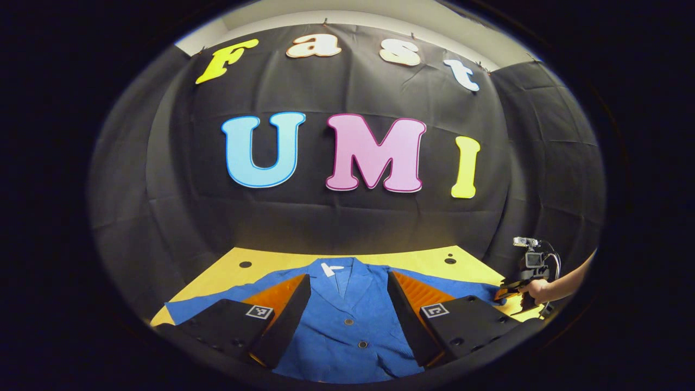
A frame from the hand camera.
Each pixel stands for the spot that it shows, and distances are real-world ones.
Q1. What's the length of the vector from pixel [462, 229] to pixel [296, 99]?
A1. 98 centimetres

Q2. What's the depth to pixel [462, 229]?
A2. 72 centimetres

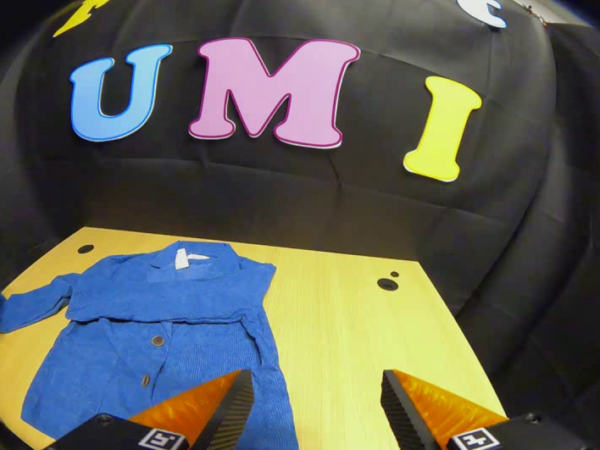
Q3. What's the length of the vector from pixel [386, 86] to pixel [330, 232]?
A3. 46 centimetres

Q4. What's the depth to pixel [116, 203]?
A4. 69 centimetres

